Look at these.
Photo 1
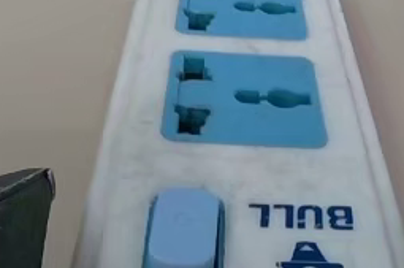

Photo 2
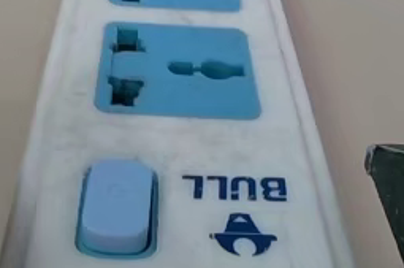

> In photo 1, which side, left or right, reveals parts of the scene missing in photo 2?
Left.
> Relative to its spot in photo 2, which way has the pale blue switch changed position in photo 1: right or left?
Right.
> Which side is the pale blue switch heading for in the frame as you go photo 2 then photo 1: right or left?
Right.
